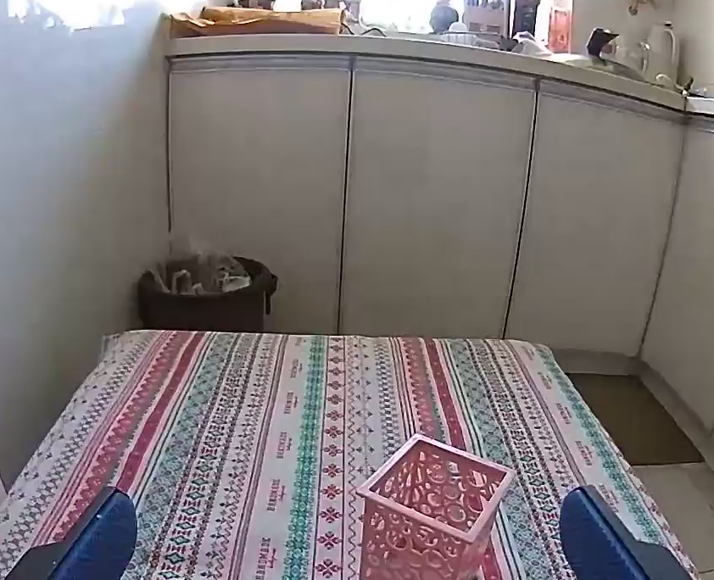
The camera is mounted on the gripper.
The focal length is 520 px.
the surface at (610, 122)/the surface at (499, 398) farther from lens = surface at (610, 122)
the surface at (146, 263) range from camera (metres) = 1.01
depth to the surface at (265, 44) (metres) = 0.98
